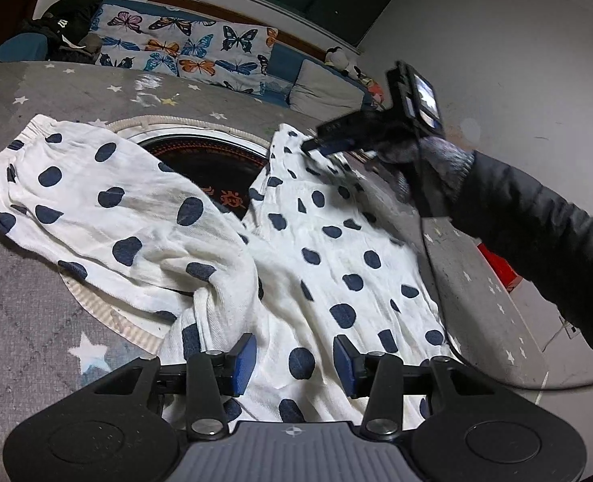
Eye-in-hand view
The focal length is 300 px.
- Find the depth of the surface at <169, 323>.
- Approx. 0.151 meters
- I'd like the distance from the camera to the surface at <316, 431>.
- Approx. 0.057 meters
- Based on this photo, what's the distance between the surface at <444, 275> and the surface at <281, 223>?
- Approx. 0.267 meters
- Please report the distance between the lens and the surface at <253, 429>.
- Approx. 0.057 meters
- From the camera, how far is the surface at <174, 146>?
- Approx. 0.286 meters
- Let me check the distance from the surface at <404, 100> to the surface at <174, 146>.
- Approx. 0.251 meters
